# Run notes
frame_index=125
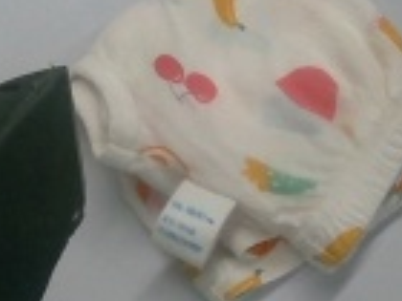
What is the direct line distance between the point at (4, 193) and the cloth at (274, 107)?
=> approx. 18.8 centimetres
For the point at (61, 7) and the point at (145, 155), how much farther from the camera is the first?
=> approx. 7.9 centimetres
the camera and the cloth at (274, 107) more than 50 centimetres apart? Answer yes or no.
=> no
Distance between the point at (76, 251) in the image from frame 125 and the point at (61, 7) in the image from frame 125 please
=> approx. 12.6 centimetres
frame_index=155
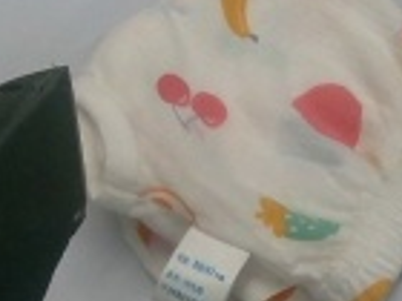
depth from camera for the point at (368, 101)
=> approx. 24.3 centimetres
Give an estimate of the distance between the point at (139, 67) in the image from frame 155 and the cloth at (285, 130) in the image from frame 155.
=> approx. 5.9 centimetres
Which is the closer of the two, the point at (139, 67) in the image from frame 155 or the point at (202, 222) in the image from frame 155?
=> the point at (202, 222) in the image from frame 155
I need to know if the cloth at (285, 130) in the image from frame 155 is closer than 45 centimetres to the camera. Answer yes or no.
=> yes
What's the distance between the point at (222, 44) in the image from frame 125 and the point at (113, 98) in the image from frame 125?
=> approx. 7.3 centimetres
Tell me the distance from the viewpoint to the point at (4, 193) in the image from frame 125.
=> approx. 8.5 centimetres
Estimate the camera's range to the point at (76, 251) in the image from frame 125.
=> approx. 23.5 centimetres
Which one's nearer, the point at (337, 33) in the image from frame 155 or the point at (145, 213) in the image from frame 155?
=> the point at (145, 213) in the image from frame 155
